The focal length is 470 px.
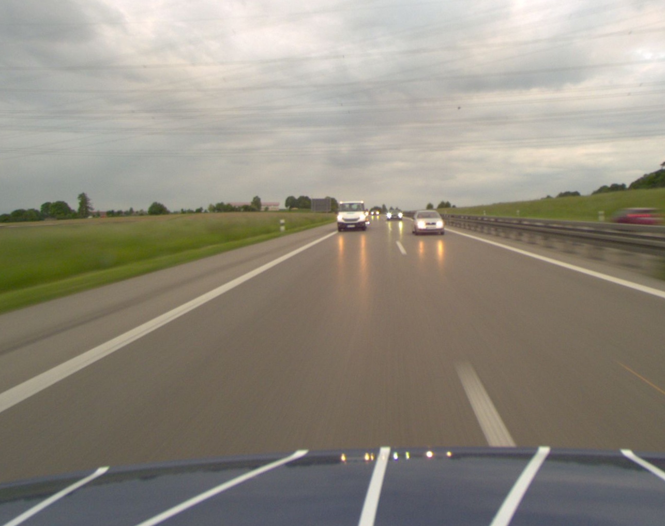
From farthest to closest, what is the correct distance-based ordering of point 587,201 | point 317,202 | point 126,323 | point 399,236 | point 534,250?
point 317,202 > point 587,201 > point 399,236 > point 534,250 > point 126,323

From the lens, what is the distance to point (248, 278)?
39.5ft

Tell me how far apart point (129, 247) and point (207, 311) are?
1144 cm

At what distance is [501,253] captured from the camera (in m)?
15.1

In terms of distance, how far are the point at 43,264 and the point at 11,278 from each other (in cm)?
241

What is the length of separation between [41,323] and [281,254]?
33.8 ft

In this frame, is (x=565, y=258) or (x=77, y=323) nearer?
(x=77, y=323)

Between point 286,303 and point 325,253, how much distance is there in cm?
898

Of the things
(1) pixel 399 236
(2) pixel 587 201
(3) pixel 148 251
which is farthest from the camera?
(2) pixel 587 201

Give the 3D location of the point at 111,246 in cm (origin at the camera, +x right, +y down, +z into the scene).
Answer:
(-820, -72, 1897)

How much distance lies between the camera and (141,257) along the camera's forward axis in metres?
17.8

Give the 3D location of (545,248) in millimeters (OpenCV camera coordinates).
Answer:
(8216, -554, 17196)

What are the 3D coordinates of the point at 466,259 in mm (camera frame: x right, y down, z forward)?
(4124, -112, 13978)

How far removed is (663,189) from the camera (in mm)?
49393

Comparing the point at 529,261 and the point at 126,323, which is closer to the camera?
the point at 126,323

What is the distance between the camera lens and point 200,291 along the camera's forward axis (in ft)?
34.3

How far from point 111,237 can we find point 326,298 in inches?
535

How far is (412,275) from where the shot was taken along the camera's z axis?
1112 centimetres

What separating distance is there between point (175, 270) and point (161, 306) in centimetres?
590

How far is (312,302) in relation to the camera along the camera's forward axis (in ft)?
28.3

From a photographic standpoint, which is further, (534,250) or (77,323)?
(534,250)

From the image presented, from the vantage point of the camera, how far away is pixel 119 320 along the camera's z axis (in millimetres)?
8066

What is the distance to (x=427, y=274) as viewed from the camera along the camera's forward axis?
1132 centimetres
